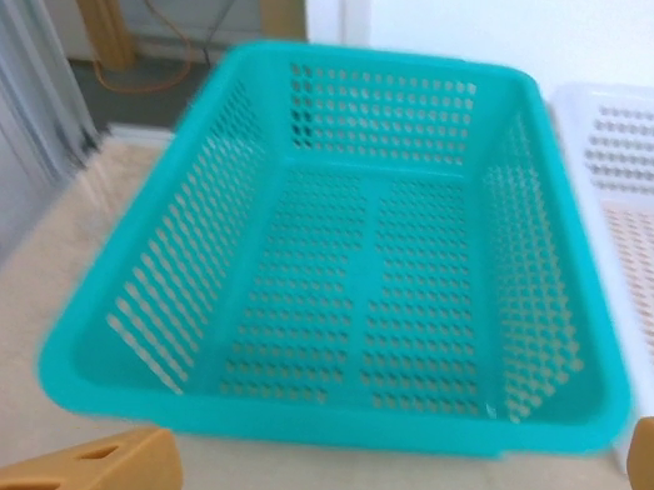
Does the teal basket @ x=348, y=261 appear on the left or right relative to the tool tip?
Left.

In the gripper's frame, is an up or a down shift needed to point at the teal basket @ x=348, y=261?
Down.

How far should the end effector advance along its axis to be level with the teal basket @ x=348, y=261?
About 28.5 cm.

